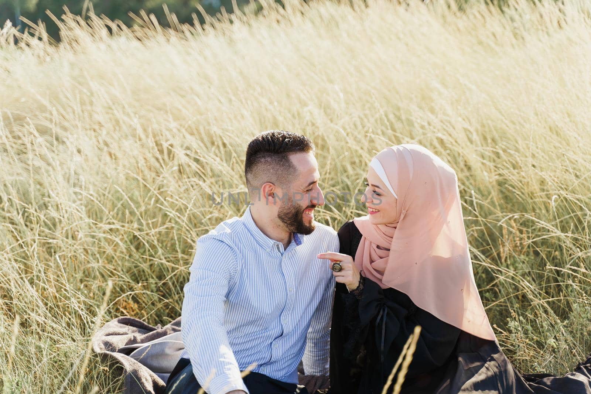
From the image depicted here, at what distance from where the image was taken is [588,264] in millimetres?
3221

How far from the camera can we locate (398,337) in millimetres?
2455

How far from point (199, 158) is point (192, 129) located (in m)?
0.90

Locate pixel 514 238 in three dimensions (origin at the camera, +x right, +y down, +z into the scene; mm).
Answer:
(1424, 269, 3551)

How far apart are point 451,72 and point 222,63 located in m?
2.32

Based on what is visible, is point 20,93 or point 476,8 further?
point 476,8

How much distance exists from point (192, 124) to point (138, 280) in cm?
150

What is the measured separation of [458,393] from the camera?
2.29m

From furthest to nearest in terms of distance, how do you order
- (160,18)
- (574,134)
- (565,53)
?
(160,18), (565,53), (574,134)

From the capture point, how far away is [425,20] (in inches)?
239

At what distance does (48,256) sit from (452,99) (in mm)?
3336

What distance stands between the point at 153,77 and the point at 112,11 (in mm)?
14772

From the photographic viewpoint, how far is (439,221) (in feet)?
8.43

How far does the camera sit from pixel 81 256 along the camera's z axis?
339 centimetres

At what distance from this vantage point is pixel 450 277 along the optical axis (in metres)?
2.56

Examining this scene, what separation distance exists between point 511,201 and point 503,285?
68cm

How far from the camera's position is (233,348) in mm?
2381

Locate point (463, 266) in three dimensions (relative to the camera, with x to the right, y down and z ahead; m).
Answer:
(0.79, 0.32, 2.56)

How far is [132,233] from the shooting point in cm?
371

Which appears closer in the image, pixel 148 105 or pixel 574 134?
pixel 574 134

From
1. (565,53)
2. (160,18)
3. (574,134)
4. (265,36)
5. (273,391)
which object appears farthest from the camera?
(160,18)

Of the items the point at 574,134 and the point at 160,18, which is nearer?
the point at 574,134

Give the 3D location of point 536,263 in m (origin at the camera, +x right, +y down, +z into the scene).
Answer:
(1.49, 0.41, 3.38)
